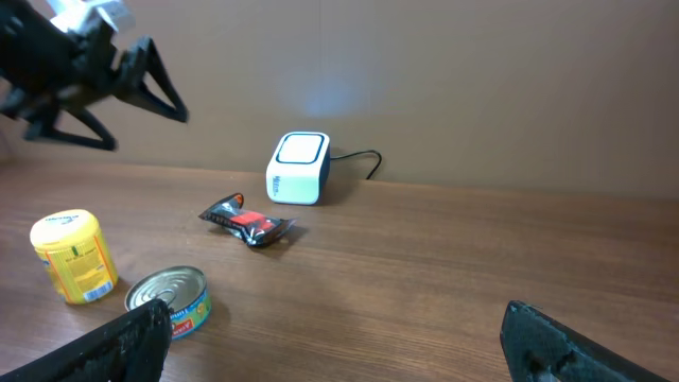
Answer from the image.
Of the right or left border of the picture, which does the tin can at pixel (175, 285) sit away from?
Right
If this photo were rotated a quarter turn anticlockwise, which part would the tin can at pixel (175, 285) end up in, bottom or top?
Bottom
